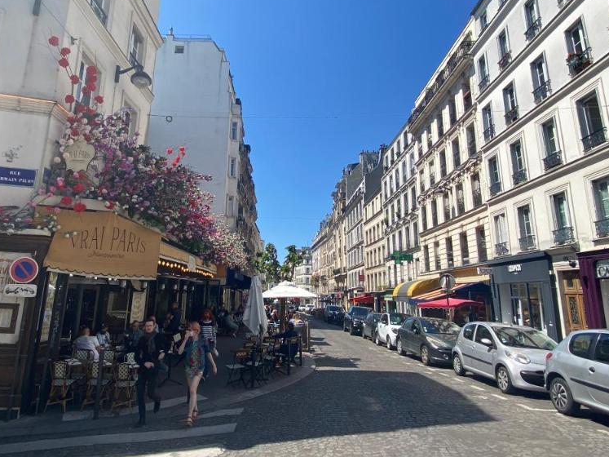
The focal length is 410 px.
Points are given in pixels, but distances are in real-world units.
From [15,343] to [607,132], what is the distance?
61.4 feet

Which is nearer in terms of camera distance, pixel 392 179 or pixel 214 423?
pixel 214 423

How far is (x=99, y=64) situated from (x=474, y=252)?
21.4 metres

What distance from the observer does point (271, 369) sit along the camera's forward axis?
11.9 m

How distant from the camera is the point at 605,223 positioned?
1588 cm

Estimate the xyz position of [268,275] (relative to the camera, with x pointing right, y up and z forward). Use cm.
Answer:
(-538, -623, 5719)

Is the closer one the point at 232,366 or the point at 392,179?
the point at 232,366

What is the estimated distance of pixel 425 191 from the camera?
3140cm

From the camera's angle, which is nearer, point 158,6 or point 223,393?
point 223,393

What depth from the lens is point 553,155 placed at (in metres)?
18.2

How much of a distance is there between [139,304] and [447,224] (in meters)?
20.6

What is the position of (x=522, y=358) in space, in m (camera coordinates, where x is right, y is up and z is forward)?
(4.84, -2.90, 10.50)

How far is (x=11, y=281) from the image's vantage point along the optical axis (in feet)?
23.7

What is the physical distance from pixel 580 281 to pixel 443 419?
12123mm

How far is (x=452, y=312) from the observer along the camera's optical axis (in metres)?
24.7

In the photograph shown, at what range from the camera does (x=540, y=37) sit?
1883 cm

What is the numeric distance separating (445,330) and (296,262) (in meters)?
58.0

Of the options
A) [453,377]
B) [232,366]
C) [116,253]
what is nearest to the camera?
[116,253]

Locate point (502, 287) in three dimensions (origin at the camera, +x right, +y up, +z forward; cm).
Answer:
(940, -276, 2206)

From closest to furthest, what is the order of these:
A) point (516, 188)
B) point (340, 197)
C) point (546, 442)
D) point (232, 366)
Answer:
1. point (546, 442)
2. point (232, 366)
3. point (516, 188)
4. point (340, 197)

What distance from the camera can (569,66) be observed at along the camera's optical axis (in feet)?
56.7

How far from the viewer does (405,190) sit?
119 ft

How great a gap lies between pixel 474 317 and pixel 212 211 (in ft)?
53.5
